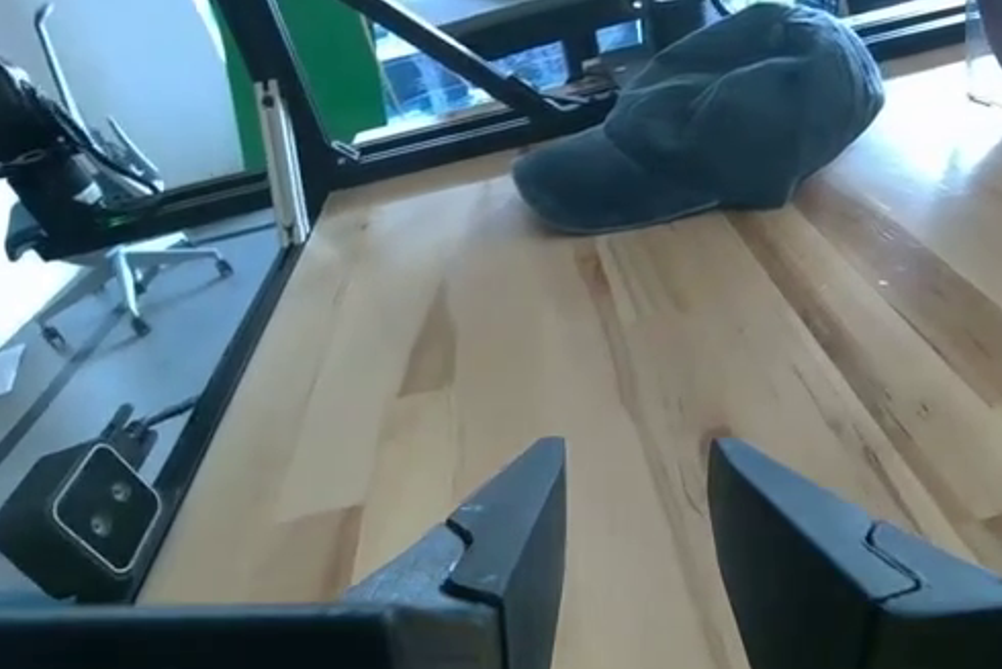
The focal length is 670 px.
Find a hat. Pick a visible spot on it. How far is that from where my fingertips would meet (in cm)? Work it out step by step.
Where the fingertips would meet: at (646, 465), depth ≈ 10.9 cm
Hat: at (751, 101), depth ≈ 41.1 cm
Forward = object depth - fingertip depth = 41.1 - 10.9 = 30.2 cm
Right of the fingertips ≈ 9.4 cm
Down from the fingertips ≈ -17.4 cm
Total distance = sqrt(forward^2 + right^2 + down^2) = sqrt(30.2^2 + 9.4^2 + (-17.4)^2) = 36.1 cm
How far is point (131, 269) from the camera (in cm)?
290.6
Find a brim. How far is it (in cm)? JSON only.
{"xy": [587, 191], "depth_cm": 45.2}
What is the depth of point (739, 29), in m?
0.459
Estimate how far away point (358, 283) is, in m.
0.462
